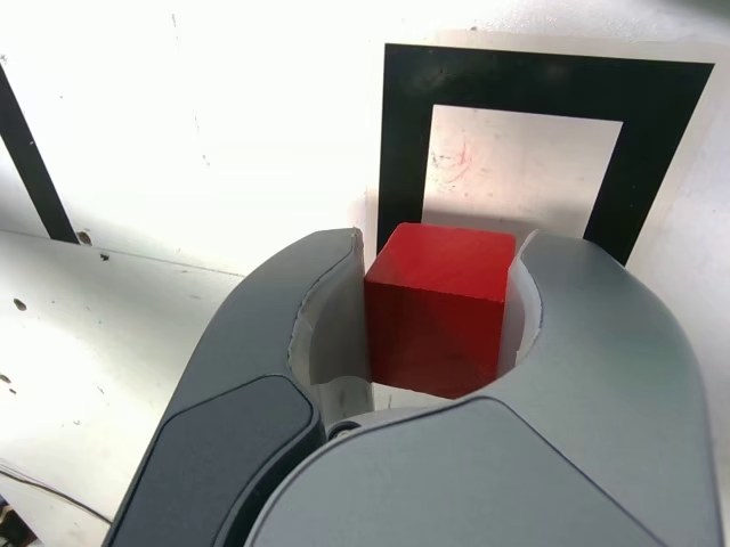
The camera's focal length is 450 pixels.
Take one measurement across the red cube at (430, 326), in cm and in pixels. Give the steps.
True span ≈ 5.3 cm
Endpoints: (422, 391), (445, 226)
Span in the image = sqrt((445 - 422)^2 + (391 - 226)^2) = 167 px
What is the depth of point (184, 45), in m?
0.166
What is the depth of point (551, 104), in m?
0.144
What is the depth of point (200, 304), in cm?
24.8
